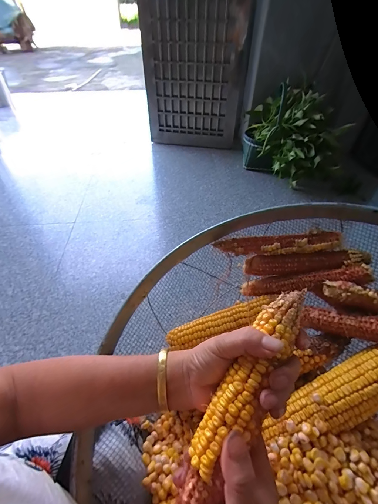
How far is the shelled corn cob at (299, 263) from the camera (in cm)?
36.3
